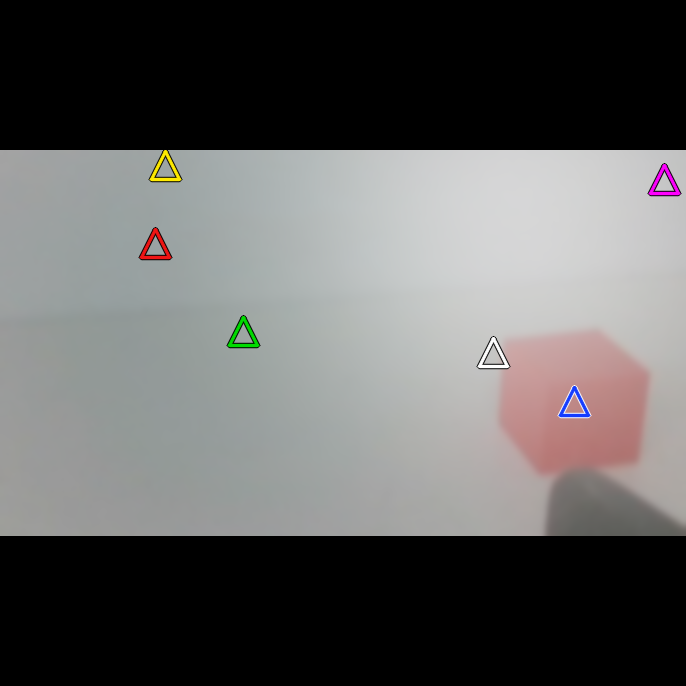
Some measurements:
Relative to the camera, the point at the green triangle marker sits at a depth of 63.9 centimetres.
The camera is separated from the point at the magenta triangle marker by 66.4 centimetres.
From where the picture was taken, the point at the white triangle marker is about 60.1 centimetres away.
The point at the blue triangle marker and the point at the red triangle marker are 31.7 centimetres apart.
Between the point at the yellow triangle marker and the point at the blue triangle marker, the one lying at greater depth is the point at the yellow triangle marker.
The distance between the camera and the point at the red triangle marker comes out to 63.8 centimetres.
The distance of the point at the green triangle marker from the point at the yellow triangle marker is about 12.5 centimetres.
